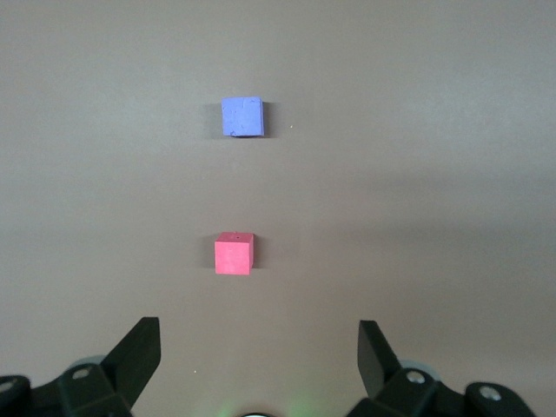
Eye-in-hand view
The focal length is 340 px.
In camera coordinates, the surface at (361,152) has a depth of 23.5 inches.
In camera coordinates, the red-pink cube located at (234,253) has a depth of 22.9 inches.
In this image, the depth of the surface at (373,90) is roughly 22.6 inches.
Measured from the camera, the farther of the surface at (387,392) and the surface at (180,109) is the surface at (180,109).
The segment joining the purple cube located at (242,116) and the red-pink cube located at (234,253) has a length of 9.0 inches.
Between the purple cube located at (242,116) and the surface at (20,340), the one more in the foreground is the purple cube located at (242,116).
